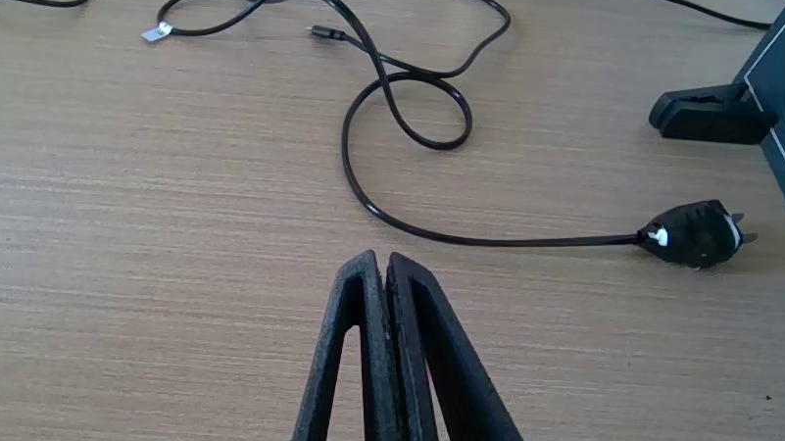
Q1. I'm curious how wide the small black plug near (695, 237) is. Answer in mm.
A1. The real-world width of the small black plug near (695, 237) is close to 31 mm.

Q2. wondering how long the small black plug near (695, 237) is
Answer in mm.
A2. The object referred to as the small black plug near (695, 237) is roughly 44 mm long.

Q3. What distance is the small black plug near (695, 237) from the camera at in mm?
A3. The range from the camera to the small black plug near (695, 237) is 287 mm.

